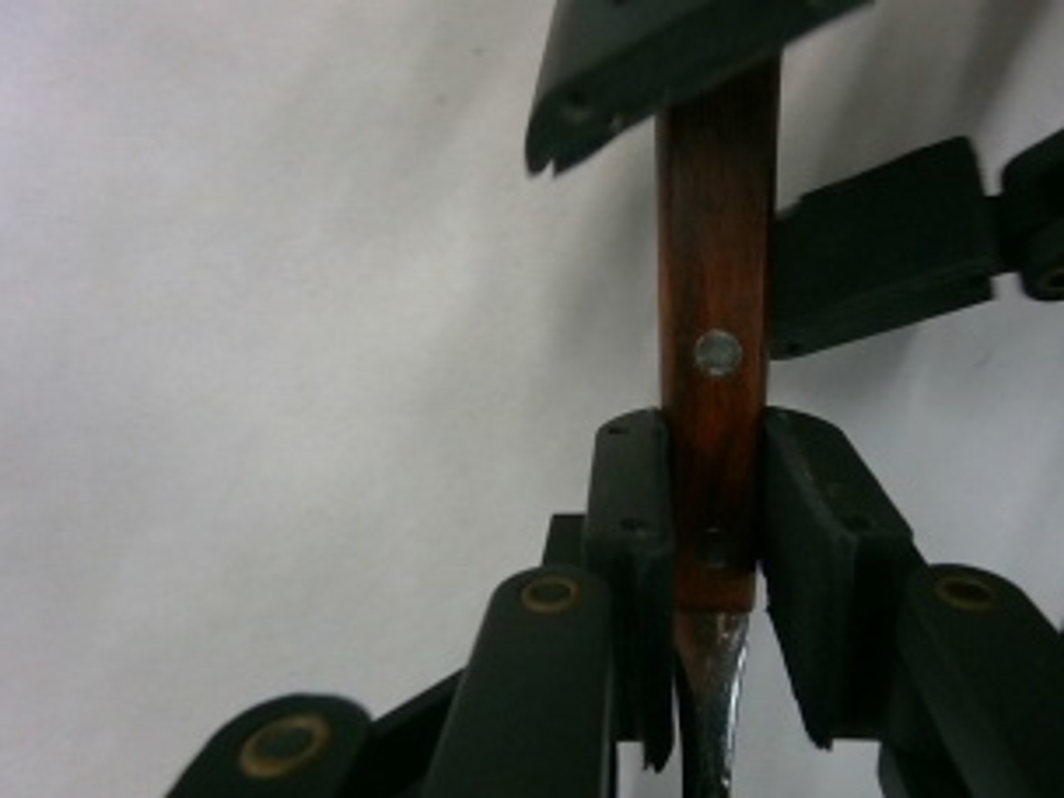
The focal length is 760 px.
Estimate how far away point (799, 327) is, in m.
0.108
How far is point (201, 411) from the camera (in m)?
0.119
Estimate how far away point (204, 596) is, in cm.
11.9
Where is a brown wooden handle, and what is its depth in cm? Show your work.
Location: (715, 131)
Edges: (664, 334), (765, 339)
Span in pixels = sqrt((765 - 664)^2 + (339 - 334)^2) = 101 px
Actual span: about 1.1 cm
Distance = focal length * actual span / span in pixels = 760 * 1.1 / 101 = 8.3 cm
